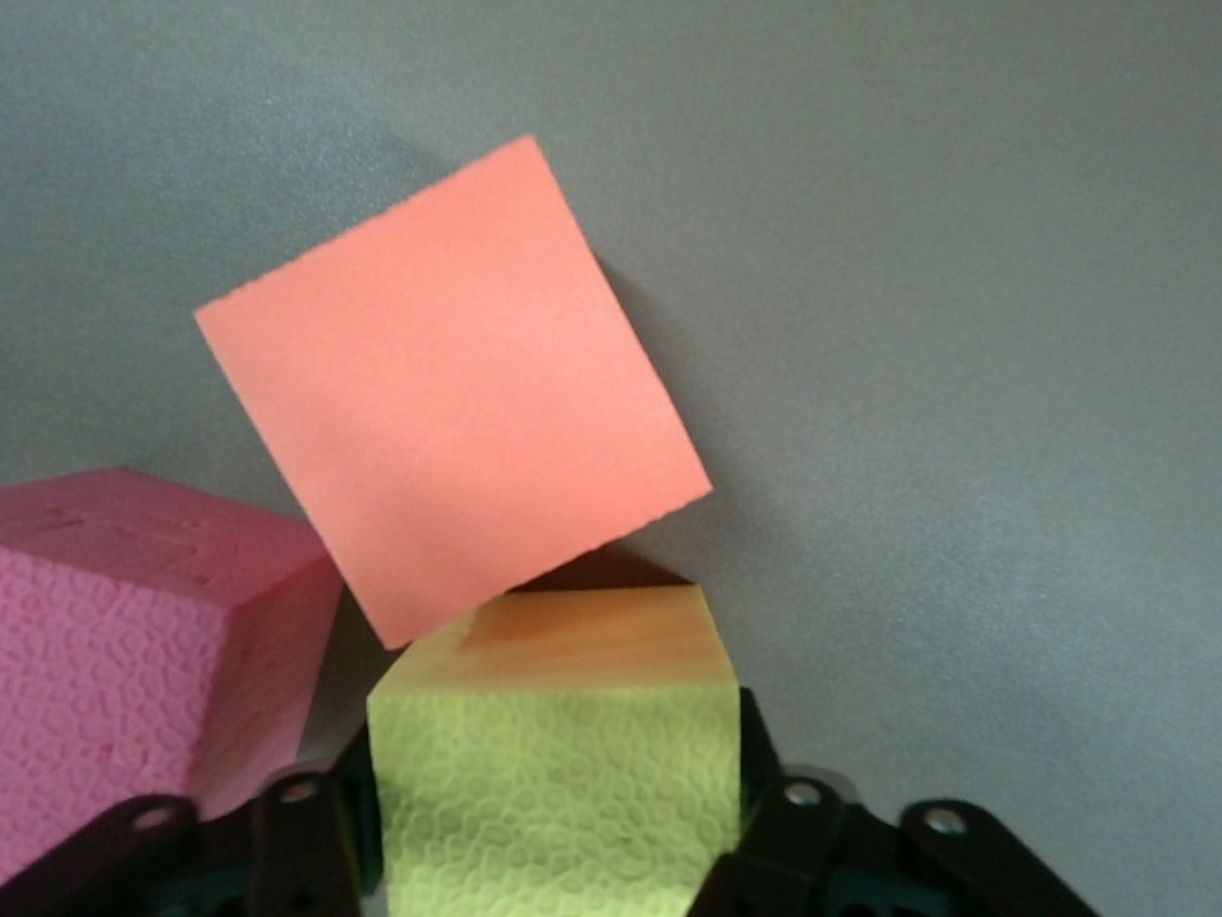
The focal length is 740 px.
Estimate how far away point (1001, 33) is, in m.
0.17
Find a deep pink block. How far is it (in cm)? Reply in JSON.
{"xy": [167, 610], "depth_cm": 11.8}
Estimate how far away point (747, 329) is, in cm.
17.4
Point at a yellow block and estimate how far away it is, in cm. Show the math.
Pixel: (554, 734)
Opposite edges: (373, 751), (737, 751)
Span in pixels = 737 - 373 = 364 px
True span ≈ 6.0 cm
Distance = focal length × true span / span in pixels = 740 × 6.0 / 364 = 12.2 cm
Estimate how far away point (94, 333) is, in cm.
17.3
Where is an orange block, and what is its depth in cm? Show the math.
Pixel: (451, 392)
Opposite edges: (363, 224), (543, 572)
Span in pixels = √((543 - 363)² + (572 - 224)²) = 392 px
True span ≈ 6.1 cm
Distance = focal length × true span / span in pixels = 740 × 6.1 / 392 = 11.5 cm
